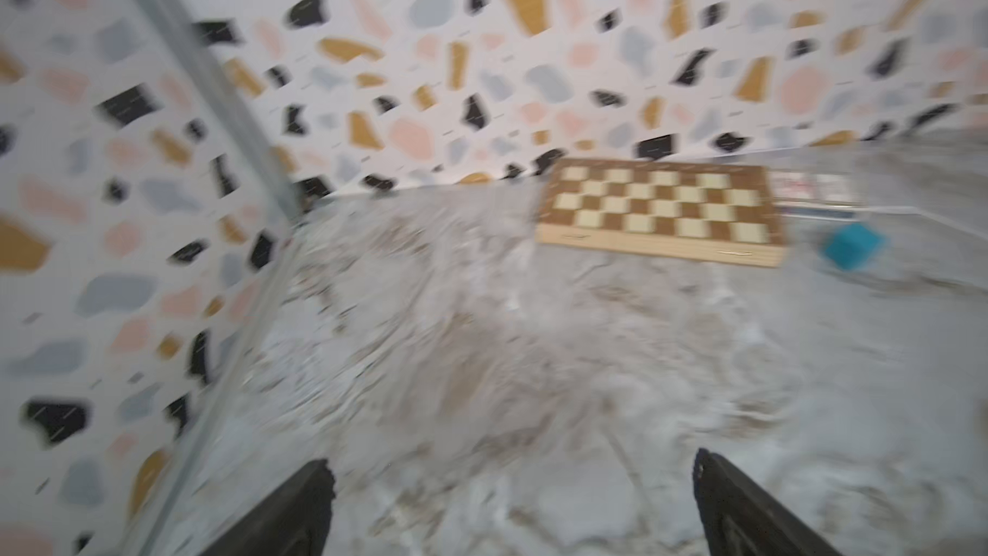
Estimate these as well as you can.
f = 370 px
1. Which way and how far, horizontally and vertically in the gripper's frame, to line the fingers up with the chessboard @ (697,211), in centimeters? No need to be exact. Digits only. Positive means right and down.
[19, 3]
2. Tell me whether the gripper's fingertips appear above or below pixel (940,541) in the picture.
above
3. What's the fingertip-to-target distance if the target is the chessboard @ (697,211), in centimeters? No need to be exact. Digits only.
36
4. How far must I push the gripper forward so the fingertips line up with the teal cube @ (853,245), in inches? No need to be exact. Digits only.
10
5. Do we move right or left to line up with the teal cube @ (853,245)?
right
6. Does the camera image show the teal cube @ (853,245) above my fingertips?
yes
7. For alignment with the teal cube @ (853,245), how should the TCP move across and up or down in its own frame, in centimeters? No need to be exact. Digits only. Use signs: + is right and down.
[31, 4]
